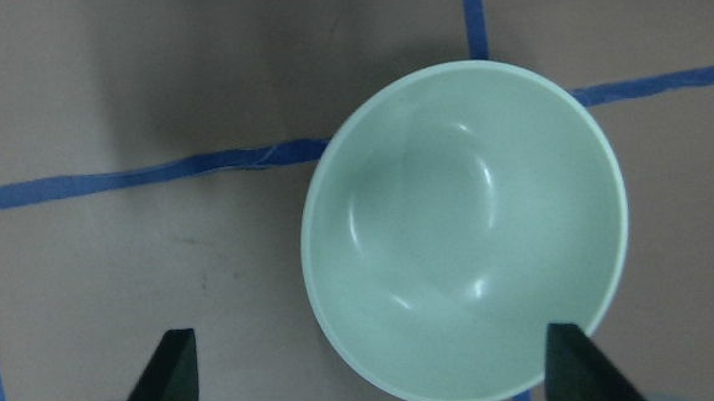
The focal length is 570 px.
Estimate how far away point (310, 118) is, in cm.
24.1
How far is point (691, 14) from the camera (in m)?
0.27
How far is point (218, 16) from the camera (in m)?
0.23
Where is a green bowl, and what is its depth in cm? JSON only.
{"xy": [463, 229], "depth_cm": 25.3}
